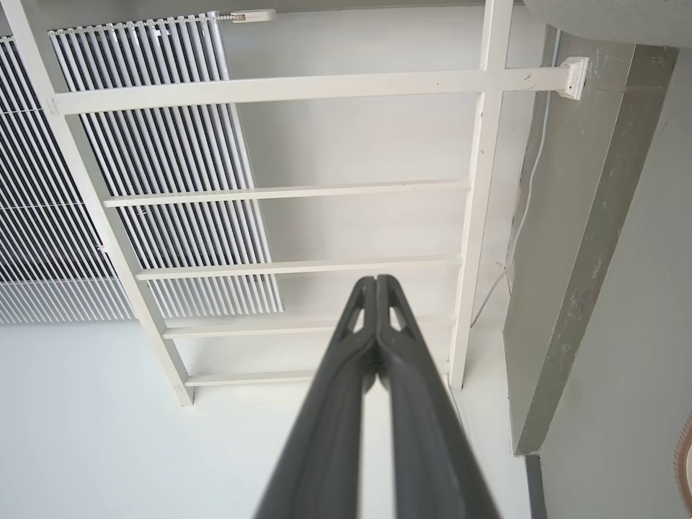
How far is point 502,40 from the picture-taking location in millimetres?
599

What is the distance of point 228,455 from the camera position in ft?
3.524

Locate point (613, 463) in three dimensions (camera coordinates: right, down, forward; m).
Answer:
(0.551, 0.421, 0.679)

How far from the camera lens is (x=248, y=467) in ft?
3.479

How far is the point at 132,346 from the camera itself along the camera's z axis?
1.198 m

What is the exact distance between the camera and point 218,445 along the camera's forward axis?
3.559 feet

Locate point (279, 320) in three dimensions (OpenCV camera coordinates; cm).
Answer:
(-20.2, 18.7, 108.9)

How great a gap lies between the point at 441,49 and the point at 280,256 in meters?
0.737

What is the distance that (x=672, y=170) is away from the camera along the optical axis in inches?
19.98

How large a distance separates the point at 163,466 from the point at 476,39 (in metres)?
1.470

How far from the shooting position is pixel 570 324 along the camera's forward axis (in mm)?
754

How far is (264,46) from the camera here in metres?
0.859

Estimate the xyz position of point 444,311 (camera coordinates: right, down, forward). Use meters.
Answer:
(0.325, 0.171, 1.149)

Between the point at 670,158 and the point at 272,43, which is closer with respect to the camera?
the point at 670,158

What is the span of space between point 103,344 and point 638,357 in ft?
4.850

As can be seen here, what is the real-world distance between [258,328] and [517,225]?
2.549 feet

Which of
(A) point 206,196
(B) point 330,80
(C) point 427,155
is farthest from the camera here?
(C) point 427,155

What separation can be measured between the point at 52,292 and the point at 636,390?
1.575 meters

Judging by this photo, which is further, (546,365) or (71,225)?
(71,225)

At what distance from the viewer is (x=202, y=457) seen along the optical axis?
107.8 centimetres

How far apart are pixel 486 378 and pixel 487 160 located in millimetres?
699

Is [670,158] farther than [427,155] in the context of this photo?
No

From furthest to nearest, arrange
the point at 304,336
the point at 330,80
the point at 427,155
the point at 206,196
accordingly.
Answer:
the point at 304,336, the point at 427,155, the point at 206,196, the point at 330,80
